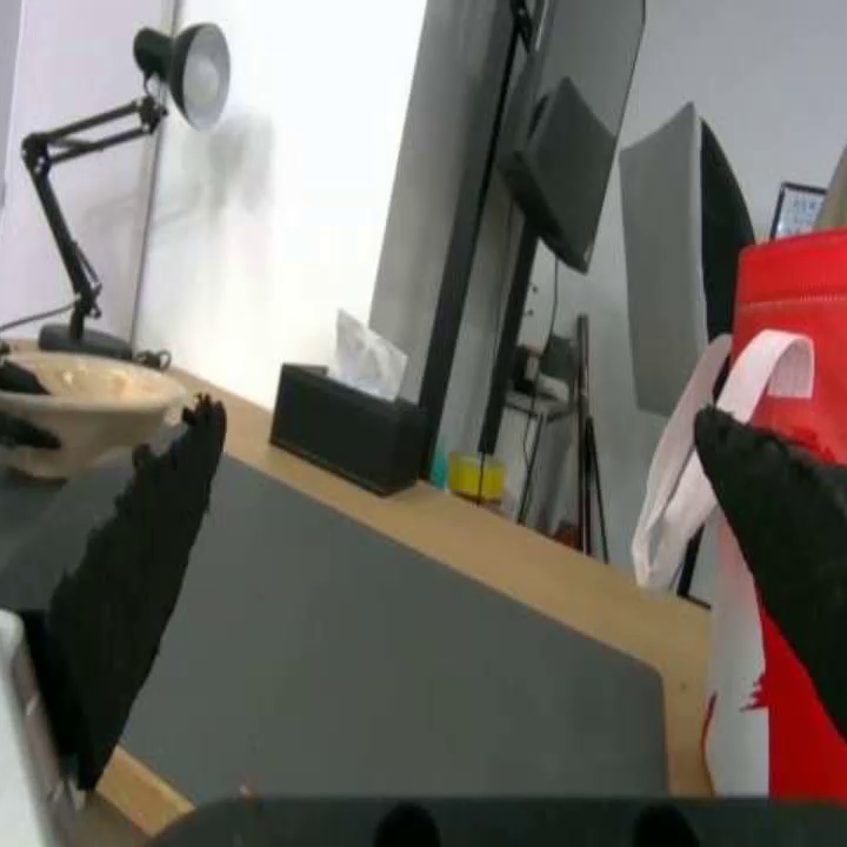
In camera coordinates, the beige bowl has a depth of 513 mm.
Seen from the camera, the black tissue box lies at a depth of 806 mm.
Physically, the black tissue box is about 230 mm in length.
